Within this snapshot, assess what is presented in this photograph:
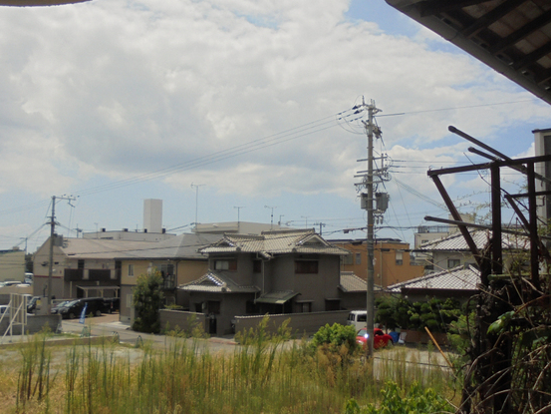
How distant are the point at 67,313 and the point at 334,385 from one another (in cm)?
2698

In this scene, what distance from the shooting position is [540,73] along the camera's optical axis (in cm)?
432

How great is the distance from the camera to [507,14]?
133 inches

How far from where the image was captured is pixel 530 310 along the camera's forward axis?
2.91 m

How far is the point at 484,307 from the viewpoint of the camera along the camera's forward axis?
9.90 feet

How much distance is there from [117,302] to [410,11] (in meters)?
35.4

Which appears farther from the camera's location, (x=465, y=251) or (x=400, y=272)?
(x=400, y=272)

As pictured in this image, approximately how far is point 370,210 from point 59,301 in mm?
26031

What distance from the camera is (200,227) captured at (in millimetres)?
53812

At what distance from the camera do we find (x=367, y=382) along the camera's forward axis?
784 centimetres

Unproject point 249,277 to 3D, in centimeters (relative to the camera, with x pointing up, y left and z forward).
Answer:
(-362, 134, 2689)

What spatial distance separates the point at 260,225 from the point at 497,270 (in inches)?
1832

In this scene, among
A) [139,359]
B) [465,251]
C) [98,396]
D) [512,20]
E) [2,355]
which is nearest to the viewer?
[512,20]

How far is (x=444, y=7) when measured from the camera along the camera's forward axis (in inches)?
127

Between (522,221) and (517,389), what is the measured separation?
3.38 feet

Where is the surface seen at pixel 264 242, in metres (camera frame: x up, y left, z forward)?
(-1.91, 0.61, 27.98)

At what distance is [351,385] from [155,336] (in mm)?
18036

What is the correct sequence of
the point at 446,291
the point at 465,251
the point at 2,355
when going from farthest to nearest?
the point at 446,291 → the point at 2,355 → the point at 465,251

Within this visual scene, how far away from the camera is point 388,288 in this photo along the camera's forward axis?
2256 centimetres

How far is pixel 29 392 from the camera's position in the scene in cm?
669

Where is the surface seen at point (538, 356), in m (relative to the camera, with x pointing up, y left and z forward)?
(-0.77, -1.34, 2.77)

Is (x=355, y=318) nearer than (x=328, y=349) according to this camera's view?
No
